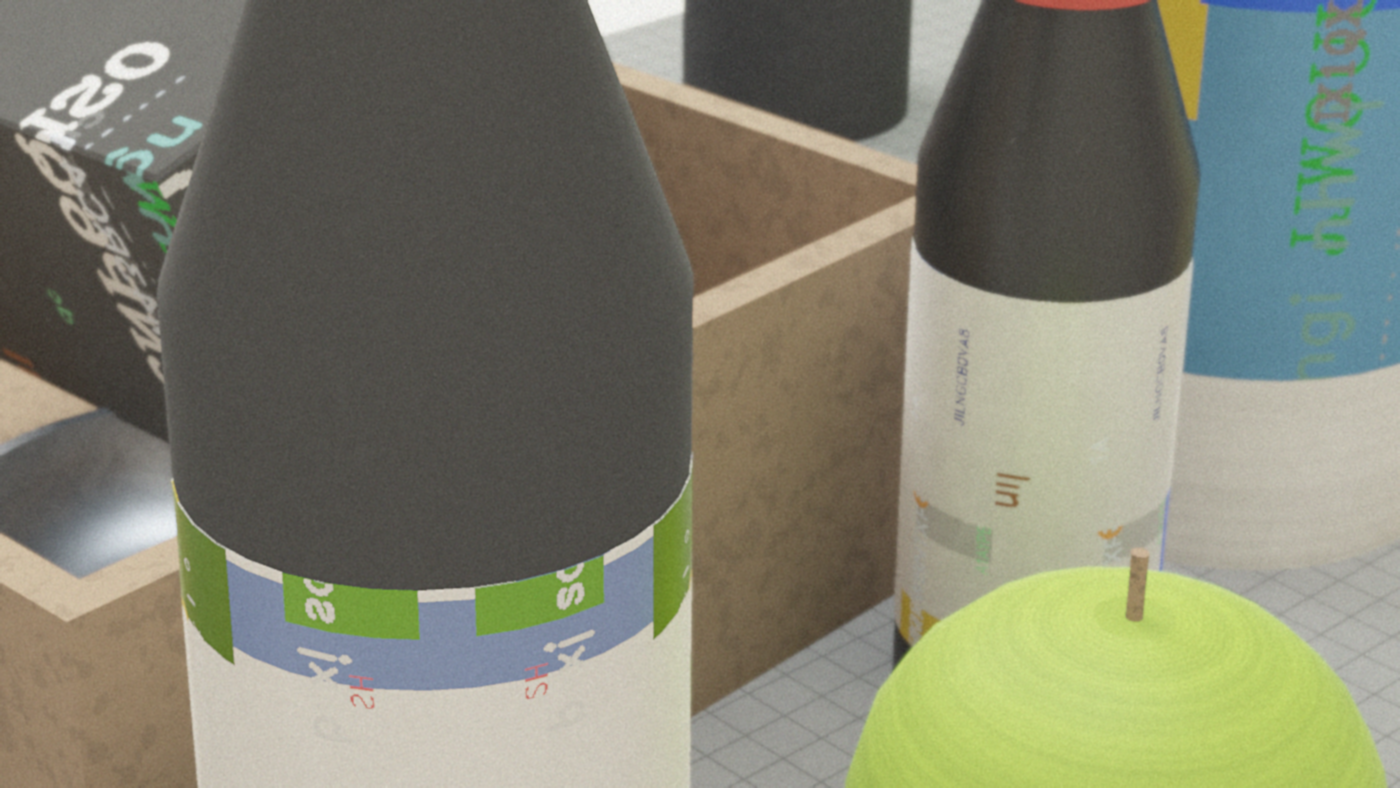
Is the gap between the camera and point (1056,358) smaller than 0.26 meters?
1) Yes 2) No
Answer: 2
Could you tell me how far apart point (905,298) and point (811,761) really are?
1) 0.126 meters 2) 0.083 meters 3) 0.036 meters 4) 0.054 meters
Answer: 2
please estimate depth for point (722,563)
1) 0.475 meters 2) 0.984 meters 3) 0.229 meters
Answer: 1
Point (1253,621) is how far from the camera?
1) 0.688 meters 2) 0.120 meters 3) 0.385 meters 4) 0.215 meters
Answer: 3
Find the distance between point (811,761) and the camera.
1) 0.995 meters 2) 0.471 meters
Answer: 2
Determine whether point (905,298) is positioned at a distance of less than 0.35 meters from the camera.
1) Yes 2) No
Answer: 2
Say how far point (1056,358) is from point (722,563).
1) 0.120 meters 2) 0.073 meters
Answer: 2
